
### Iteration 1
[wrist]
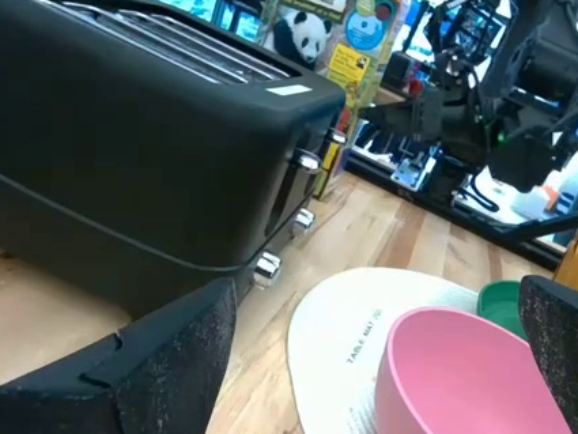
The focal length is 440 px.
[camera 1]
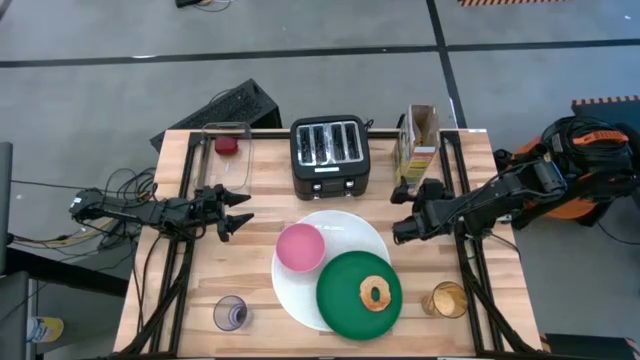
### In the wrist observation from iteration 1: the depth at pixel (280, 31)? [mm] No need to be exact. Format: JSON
{"value_mm": 540}


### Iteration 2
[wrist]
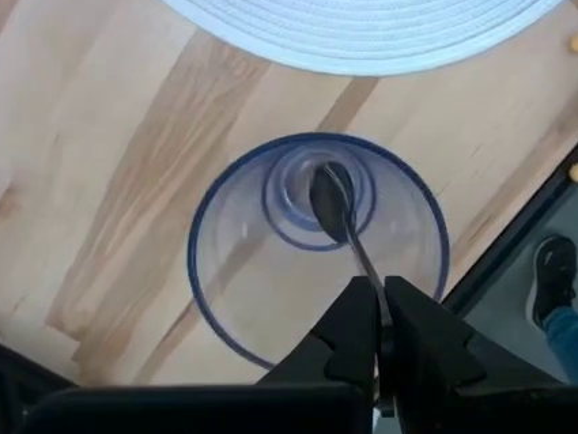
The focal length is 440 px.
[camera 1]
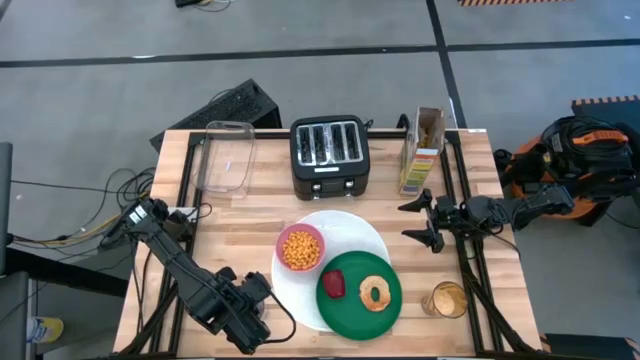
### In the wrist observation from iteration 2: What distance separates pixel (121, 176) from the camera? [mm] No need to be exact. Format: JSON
{"value_mm": 291}

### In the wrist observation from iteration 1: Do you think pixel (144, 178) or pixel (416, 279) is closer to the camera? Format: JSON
{"value": "pixel (144, 178)"}

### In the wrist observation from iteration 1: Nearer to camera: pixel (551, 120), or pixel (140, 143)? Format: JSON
{"value": "pixel (140, 143)"}

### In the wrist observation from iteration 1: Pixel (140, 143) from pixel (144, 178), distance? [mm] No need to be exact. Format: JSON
{"value_mm": 20}

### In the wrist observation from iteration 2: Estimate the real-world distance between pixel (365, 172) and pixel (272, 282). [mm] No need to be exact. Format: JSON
{"value_mm": 102}

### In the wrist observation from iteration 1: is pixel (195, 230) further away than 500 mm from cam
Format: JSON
{"value": false}

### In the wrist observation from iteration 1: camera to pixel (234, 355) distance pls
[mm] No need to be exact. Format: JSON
{"value_mm": 314}

